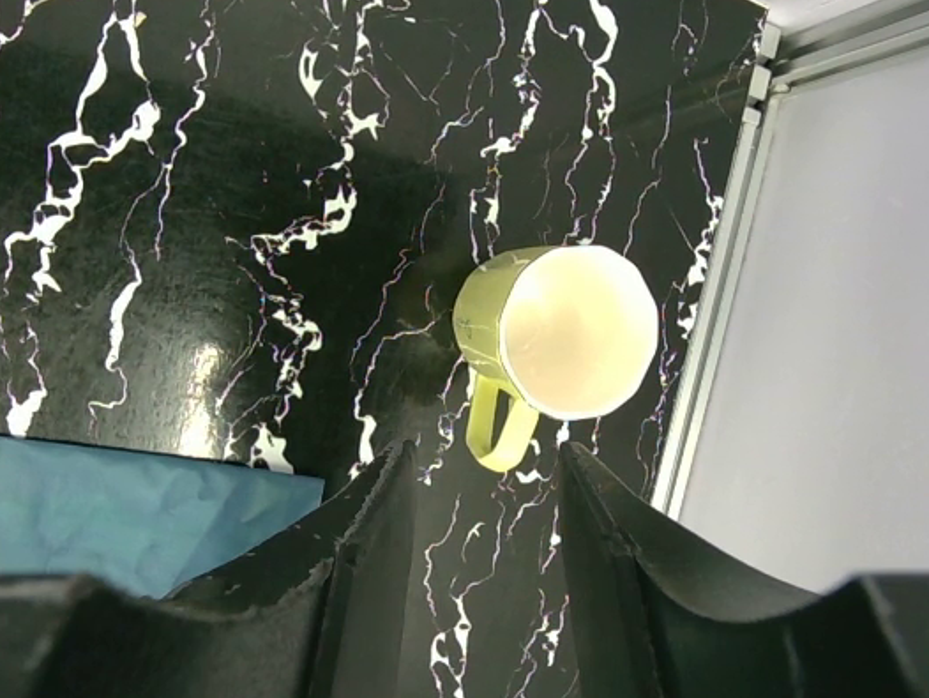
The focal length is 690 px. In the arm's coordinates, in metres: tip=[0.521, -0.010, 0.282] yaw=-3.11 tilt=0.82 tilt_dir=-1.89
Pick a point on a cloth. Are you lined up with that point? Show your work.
Cloth: at (145, 522)
Where the gripper would land if lowered straight down: (330, 350)
Gap right in the picture ≈ -0.103 m
Gap up in the picture ≈ -0.090 m
Picture right, in the arm's axes = (cos(yaw), sin(yaw)) = (cos(-3.11), sin(-3.11)) = (-1.000, -0.032)
Picture up, in the arm's axes = (-sin(yaw), cos(yaw)) = (0.032, -1.000)
Move = gap right × picture right + gap up × picture up = -0.103 × (-1.000, -0.032) + (-0.090) × (0.032, -1.000) = (0.100, 0.093) m
New position = tip + move = (0.521, -0.010) + (0.100, 0.093) = (0.621, 0.083) m
Length of the move = √(0.100² + 0.093²) = 0.137 m
Lined up (within 0.02 m)? 0.137 ≥ 0.02, so no
